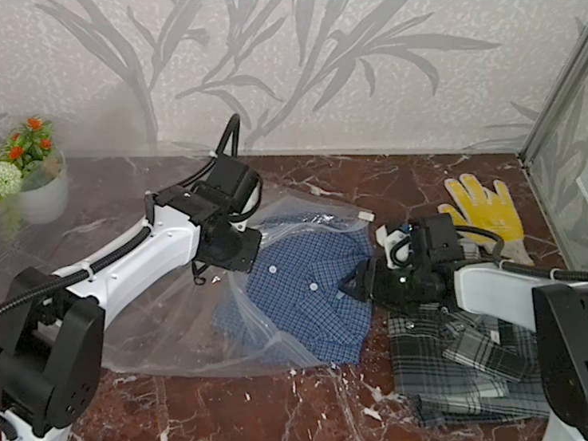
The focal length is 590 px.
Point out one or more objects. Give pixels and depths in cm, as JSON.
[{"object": "potted artificial flower plant", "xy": [29, 183], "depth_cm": 100.7}]
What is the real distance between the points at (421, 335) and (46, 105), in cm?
82.1
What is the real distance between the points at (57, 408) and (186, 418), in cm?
40.1
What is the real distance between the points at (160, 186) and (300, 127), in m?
0.314
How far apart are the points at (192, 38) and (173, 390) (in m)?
0.610
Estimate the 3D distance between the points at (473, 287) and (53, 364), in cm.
48.7
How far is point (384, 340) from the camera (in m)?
0.959
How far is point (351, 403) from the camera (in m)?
0.894
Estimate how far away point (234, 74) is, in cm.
112.8
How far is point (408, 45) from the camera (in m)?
1.077
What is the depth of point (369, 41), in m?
1.069
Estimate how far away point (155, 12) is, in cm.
102.3
